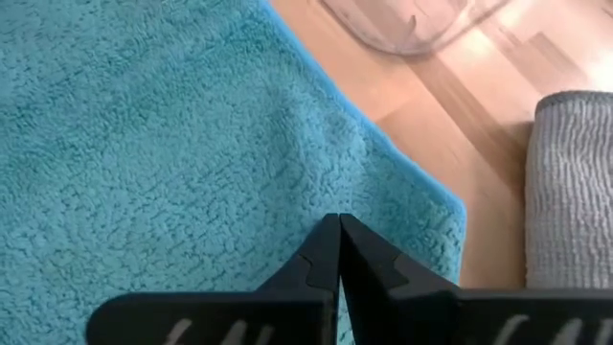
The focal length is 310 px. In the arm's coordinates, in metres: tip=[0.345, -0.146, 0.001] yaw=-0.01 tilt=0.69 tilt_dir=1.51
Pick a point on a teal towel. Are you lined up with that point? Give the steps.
Teal towel: pixel (188, 143)
Going straight down, the gripper lands at: (336, 230)
Error right in the image ~ -0.058 m
Error up in the image ~ 0.033 m
Image right, in the arm's axes = (cos(yaw), sin(yaw)) = (cos(-0.01), sin(-0.01)) = (1.000, -0.010)
Image up, in the arm's axes = (-sin(yaw), cos(yaw)) = (0.010, 1.000)
Move = error right * image right + error up * image up = -0.058 * (1.000, -0.010) + 0.033 * (0.010, 1.000) = (-0.058, 0.034) m
New position = tip + move = (0.345, -0.146) + (-0.058, 0.034) = (0.287, -0.112) m
Length of the move = sqrt((-0.058)**2 + 0.034**2) = 0.067 m
Lined up (within 0.02 m)? 0.067 >= 0.02, so no
